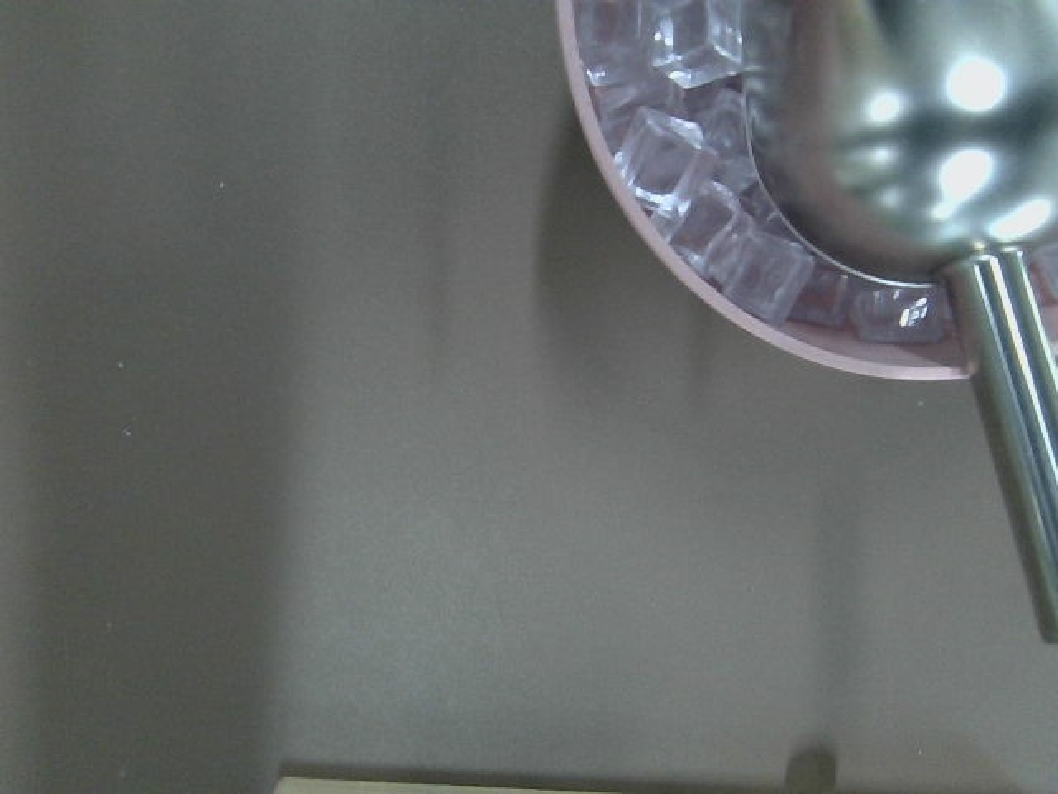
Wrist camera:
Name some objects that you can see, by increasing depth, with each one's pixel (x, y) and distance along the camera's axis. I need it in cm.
1. metal ladle: [903, 141]; 18.8 cm
2. pink bowl: [842, 349]; 20.8 cm
3. clear plastic ice cube: [696, 227]; 21.9 cm
4. clear plastic ice cube: [614, 37]; 22.1 cm
5. clear plastic ice cube: [893, 315]; 22.1 cm
6. clear plastic ice cube: [657, 149]; 22.1 cm
7. clear plastic ice cube: [771, 273]; 22.2 cm
8. clear plastic ice cube: [721, 113]; 22.5 cm
9. clear plastic ice cube: [825, 298]; 22.5 cm
10. clear plastic ice cube: [695, 42]; 22.6 cm

